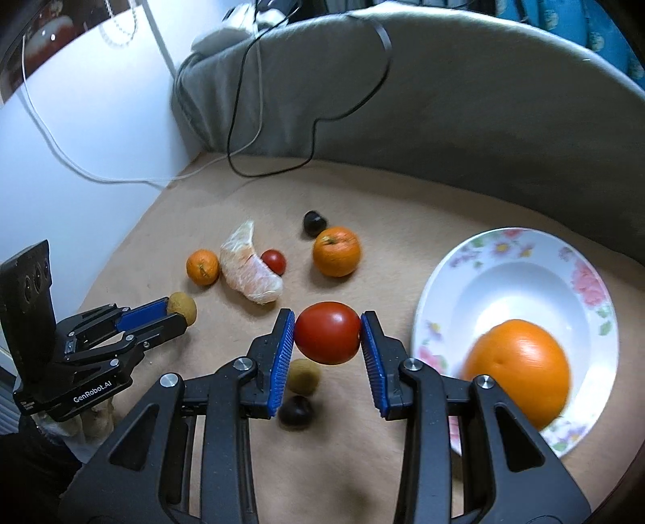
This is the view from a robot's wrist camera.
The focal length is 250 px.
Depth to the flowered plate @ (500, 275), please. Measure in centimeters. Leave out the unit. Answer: 16.0
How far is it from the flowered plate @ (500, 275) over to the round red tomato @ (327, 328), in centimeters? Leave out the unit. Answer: 14.8
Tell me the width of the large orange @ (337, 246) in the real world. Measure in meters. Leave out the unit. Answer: 0.039
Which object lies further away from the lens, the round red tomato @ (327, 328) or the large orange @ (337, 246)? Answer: large orange
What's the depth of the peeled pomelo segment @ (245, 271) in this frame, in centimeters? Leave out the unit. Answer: 20.9
